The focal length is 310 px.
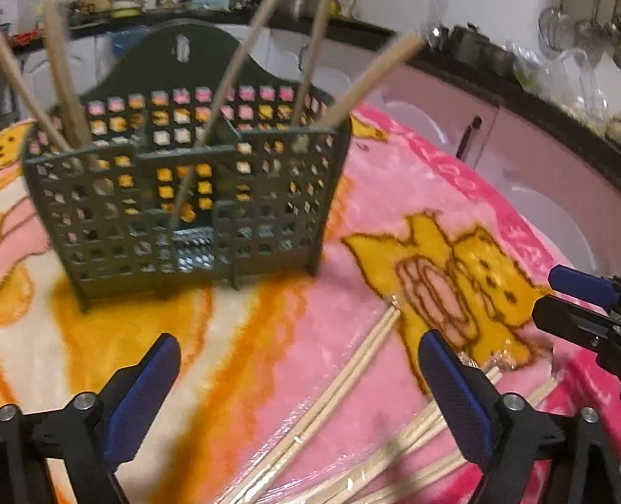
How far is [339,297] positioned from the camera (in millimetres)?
219

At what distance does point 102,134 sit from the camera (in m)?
0.17

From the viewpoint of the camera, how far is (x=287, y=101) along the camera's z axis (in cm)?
20.7

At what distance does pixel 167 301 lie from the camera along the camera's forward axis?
0.614ft

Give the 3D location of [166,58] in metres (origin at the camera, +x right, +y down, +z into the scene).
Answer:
(-0.090, -0.124, 0.155)

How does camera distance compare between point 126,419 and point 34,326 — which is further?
point 34,326

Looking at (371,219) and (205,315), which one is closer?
(205,315)

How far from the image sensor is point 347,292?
0.22 m

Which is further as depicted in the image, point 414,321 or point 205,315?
point 414,321

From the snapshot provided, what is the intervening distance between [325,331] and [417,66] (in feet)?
2.11

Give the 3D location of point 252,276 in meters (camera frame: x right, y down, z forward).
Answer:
(-0.041, 0.017, 0.217)

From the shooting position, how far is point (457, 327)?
8.56 inches

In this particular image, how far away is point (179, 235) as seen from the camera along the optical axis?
23.4cm

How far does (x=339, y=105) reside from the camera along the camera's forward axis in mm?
155

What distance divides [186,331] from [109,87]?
0.17 m

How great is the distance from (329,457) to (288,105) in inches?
8.92

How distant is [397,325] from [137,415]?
17.9cm
